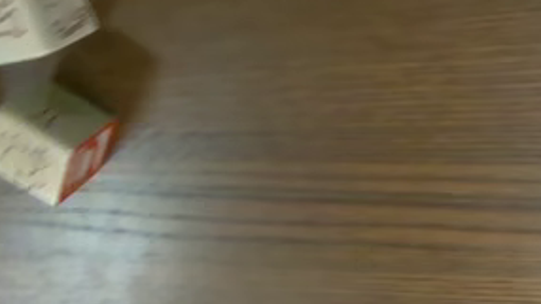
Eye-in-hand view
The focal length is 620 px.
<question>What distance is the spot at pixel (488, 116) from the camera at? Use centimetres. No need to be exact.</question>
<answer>About 20 centimetres.</answer>
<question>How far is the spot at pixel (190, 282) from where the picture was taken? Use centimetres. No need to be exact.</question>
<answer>Around 28 centimetres.</answer>
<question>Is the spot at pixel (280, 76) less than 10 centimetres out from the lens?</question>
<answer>No.</answer>
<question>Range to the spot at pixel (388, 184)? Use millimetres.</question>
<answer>220 millimetres.</answer>
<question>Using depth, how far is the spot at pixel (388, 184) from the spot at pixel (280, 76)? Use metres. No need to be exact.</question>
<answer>I'd say 0.05 metres.</answer>
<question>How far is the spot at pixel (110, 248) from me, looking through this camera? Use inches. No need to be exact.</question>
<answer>Roughly 11 inches from the viewpoint.</answer>
